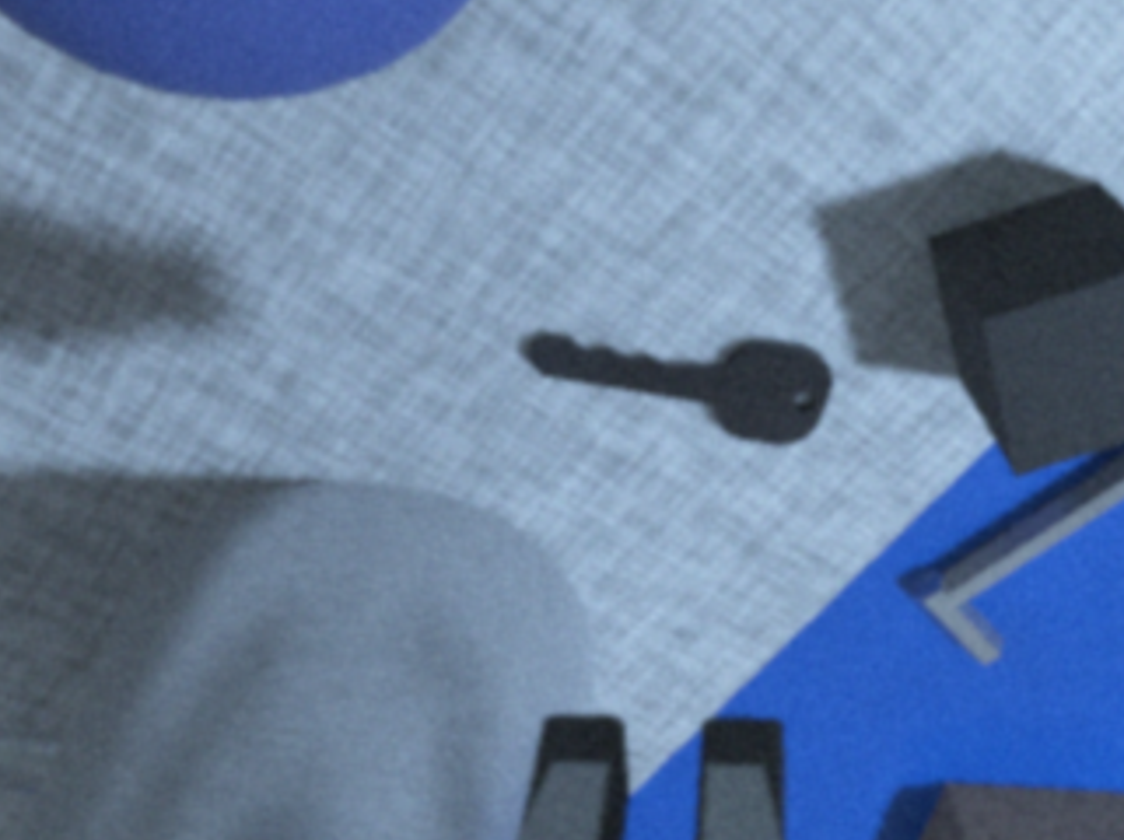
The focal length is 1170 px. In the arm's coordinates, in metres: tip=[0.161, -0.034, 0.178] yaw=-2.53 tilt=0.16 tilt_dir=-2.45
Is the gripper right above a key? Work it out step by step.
Key: pixel (730, 386)
Where the gripper would land: (622, 365)
Gap right in the image ≈ 0.019 m
Gap up in the image ≈ -0.005 m
Image right, in the arm's axes = (cos(yaw), sin(yaw)) = (cos(-2.53), sin(-2.53)) = (-0.819, -0.574)
Image up, in the arm's axes = (-sin(yaw), cos(yaw)) = (0.574, -0.819)
Move = gap right · image right + gap up · image up = 0.019 · (-0.819, -0.574) + (-0.005) · (0.574, -0.819) = (-0.018, -0.007) m
Goal = tip + move = (0.161, -0.034) + (-0.018, -0.007) = (0.143, -0.041) m
Distance to move = √((-0.018)² + (-0.007)²) = 0.019 m
Lined up (within 0.02 m)? 0.019 < 0.02, so yes
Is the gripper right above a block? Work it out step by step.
Block: pixel (1066, 327)
Where the gripper would land: (622, 365)
Gap right in the image ≈ 0.066 m
Gap up in the image ≈ 0.018 m
Image right, in the arm's axes = (cos(yaw), sin(yaw)) = (cos(-2.53), sin(-2.53)) = (-0.819, -0.574)
Image up, in the arm's axes = (-sin(yaw), cos(yaw)) = (0.574, -0.819)
Move = gap right · image right + gap up · image up = 0.066 · (-0.819, -0.574) + 0.018 · (0.574, -0.819) = (-0.044, -0.053) m
Goal = tip + move = (0.161, -0.034) + (-0.044, -0.053) = (0.117, -0.087) m
Distance to move = √((-0.044)² + (-0.053)²) = 0.069 m
Lined up (within 0.02 m)? 0.069 ≥ 0.02, so no
